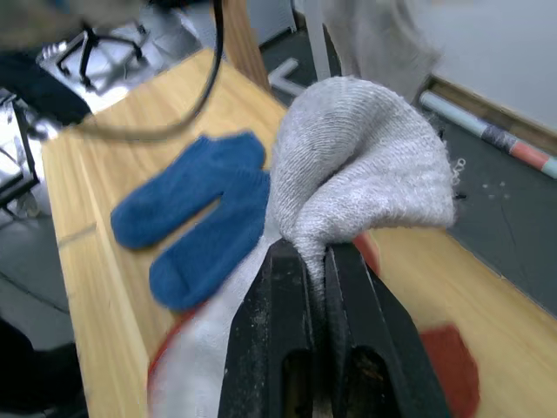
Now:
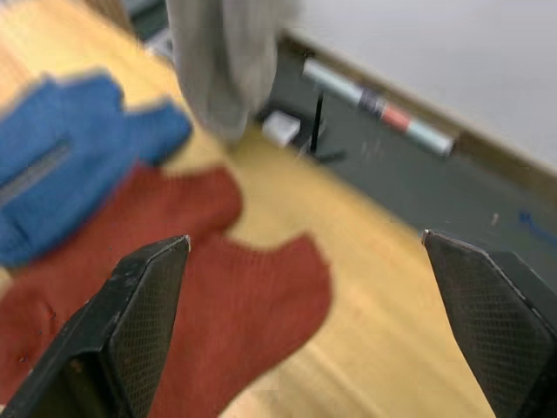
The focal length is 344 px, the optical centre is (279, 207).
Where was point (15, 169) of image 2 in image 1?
[172, 215]
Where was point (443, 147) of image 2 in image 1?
out of view
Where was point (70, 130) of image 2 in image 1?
[216, 181]
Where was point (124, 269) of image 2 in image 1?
on the gripper
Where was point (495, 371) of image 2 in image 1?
on the gripper
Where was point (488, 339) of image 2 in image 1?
on the gripper
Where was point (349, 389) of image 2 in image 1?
out of view
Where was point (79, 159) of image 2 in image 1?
[224, 211]
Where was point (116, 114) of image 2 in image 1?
[255, 169]
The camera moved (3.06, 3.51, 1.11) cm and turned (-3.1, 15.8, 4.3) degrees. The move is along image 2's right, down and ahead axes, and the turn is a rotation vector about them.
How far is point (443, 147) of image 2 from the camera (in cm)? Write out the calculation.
Match in image 1: out of view, so can't triangulate
Estimated depth ≈ 114.1 cm
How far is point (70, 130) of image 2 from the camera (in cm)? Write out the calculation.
Match in image 1: (216, 181)
Lens distortion: small
Without the rotation = (216, 181) rotated by (3.1, -15.8, -4.3) degrees = (106, 168)
Disparity in y = 168 - 130 = 38 px
Pixels from centre = 168 - 207 = -39 px
Depth = (focal length × move down - pixels from centre × move ahead) / disparity = (344 × 3.51 - (-39) × 1.11) / 38 = (1207.44 - (-43.29)) / 38 = 1250.73 / 38 = 32.9 cm
